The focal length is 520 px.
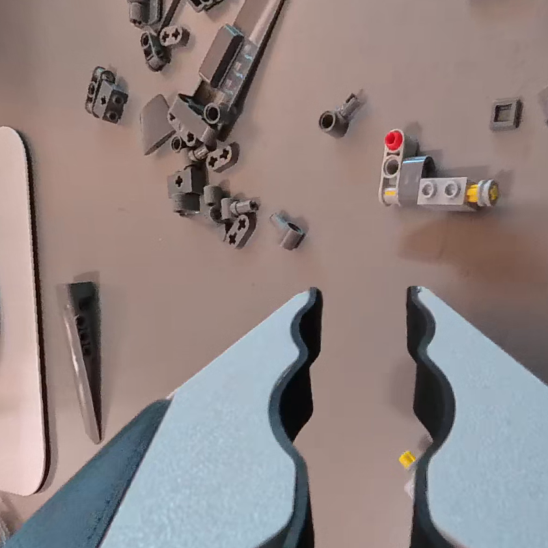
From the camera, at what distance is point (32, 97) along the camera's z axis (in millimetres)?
354

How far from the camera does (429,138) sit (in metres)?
0.171

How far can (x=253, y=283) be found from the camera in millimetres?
221

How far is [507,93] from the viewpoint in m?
0.154

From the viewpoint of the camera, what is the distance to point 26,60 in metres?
0.361
